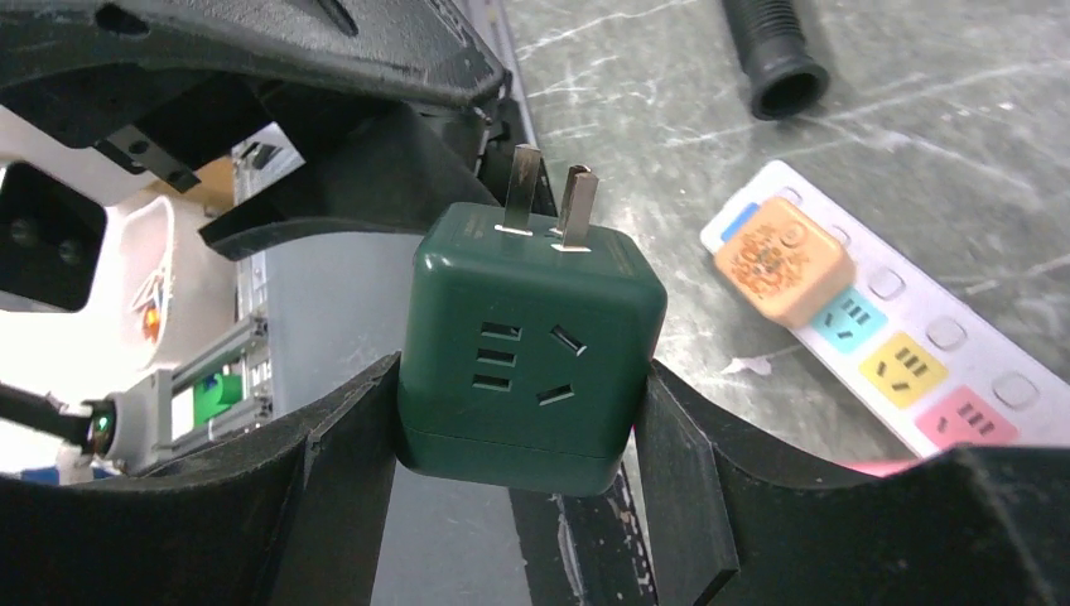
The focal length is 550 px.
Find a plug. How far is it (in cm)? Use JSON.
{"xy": [536, 306], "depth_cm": 11.4}
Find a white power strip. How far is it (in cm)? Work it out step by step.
Pixel: (953, 385)
Opposite edges: (848, 385), (931, 279)
Apparent size = √((931 - 848)² + (385 - 279)²) = 135 px
True size ≈ 7.8 cm
Distance from the camera = focal length · true size / apparent size = 550 · 7.8 / 135 = 31.8 cm
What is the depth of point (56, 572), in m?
0.046
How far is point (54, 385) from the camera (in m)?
1.259
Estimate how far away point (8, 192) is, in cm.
16.6
